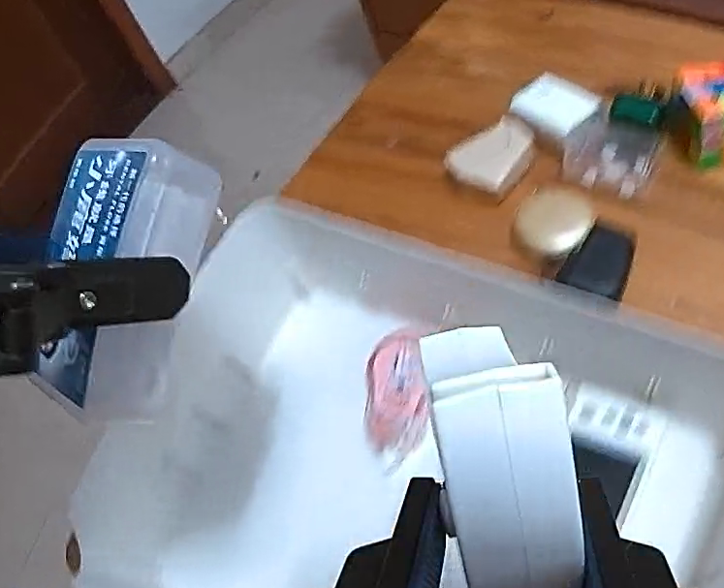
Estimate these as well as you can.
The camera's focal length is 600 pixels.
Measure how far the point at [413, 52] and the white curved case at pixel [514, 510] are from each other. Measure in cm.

51.7 centimetres

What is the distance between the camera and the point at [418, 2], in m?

1.142 metres

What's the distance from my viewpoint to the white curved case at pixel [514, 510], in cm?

8.6 centimetres

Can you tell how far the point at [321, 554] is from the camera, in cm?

31.2 centimetres

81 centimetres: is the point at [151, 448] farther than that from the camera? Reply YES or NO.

NO

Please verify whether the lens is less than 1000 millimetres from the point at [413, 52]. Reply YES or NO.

YES

